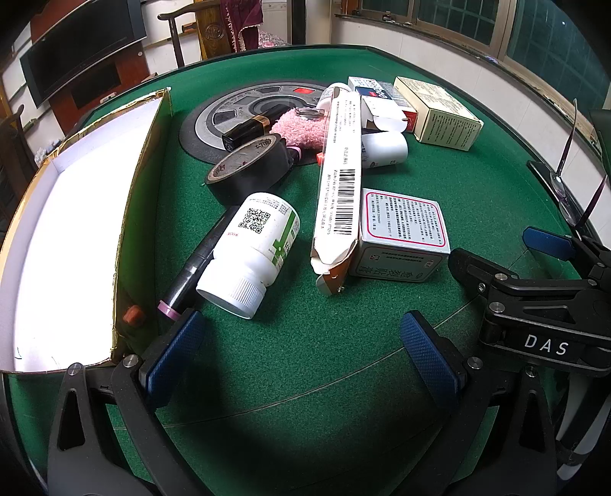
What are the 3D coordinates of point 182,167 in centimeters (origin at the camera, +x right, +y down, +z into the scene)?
(-11.0, -7.6, 18.6)

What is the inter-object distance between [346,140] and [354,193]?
0.041m

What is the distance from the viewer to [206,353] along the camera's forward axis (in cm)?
10.8

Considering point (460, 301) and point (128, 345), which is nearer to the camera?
point (128, 345)

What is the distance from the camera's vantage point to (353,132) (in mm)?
129

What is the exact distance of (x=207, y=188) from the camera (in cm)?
17.0

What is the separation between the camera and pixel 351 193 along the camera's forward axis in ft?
0.361

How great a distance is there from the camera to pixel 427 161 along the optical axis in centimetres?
19.5

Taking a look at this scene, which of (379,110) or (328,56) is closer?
(379,110)

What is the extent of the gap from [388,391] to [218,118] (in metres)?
0.298

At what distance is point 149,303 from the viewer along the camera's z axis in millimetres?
112

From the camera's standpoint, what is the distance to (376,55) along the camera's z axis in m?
0.472

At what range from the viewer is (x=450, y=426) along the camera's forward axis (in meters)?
0.039

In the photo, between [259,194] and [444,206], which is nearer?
[259,194]

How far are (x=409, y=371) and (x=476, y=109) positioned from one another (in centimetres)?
49.7

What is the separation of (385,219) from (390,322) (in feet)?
0.185

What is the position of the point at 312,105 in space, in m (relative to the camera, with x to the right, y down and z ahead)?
(0.011, -0.171, 0.241)

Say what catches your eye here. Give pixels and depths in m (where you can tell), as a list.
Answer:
- dark marker pen [199, 263]: 0.114 m
- white pill bottle [252, 252]: 0.100 m
- black tape roll [248, 168]: 0.125 m
- small pink-bordered box [401, 233]: 0.100 m
- long white carton [340, 179]: 0.115 m
- open cardboard box [69, 248]
